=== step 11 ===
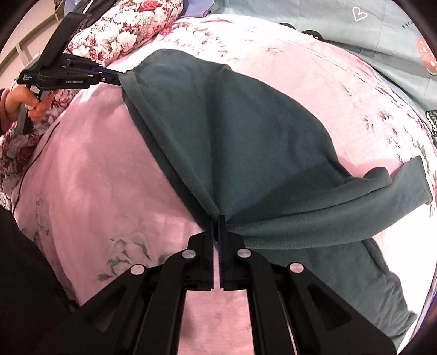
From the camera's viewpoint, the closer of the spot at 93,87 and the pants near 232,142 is the pants near 232,142.
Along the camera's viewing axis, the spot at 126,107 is 21 cm out.
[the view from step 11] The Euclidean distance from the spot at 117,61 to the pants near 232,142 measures 40 cm.
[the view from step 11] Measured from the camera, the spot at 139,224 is 14 cm away.
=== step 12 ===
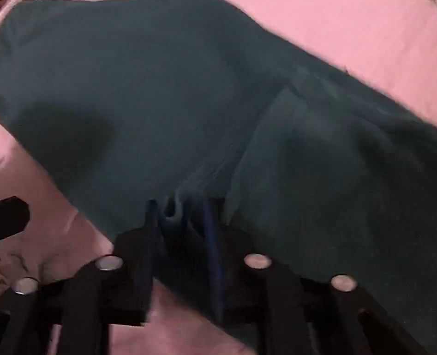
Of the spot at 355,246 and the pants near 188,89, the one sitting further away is the pants near 188,89.
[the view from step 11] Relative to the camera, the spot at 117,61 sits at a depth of 29 cm.
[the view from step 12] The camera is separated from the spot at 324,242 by 12 cm.
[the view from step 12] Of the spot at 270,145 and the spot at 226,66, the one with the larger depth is the spot at 226,66.
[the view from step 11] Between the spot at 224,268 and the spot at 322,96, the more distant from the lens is the spot at 322,96.
